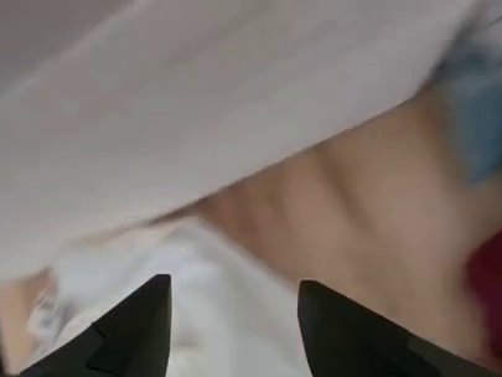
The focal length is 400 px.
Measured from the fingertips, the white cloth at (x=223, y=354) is 0.129 m away.
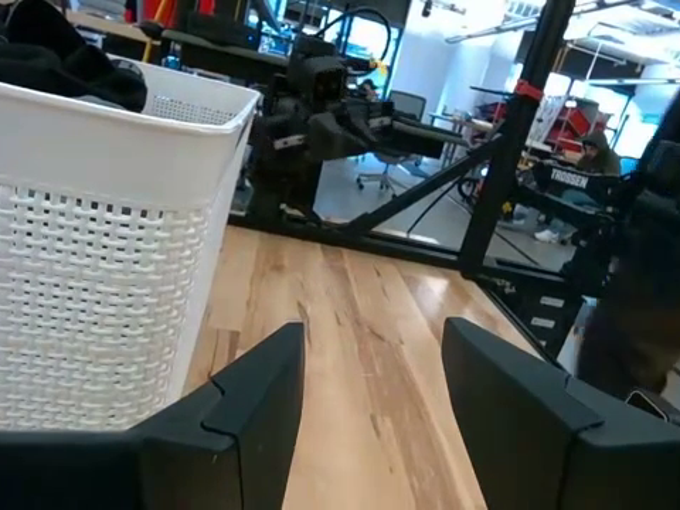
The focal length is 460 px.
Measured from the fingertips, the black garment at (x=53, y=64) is 0.261 m away.
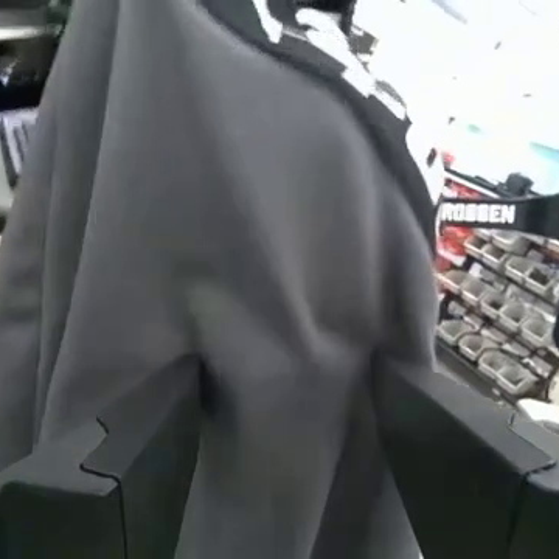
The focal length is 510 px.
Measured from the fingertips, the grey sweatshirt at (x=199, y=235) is 0.037 m away.
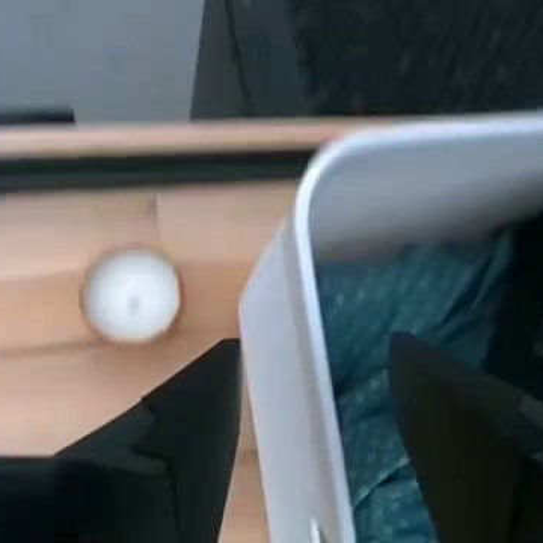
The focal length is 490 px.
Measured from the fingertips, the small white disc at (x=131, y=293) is 0.197 m away.
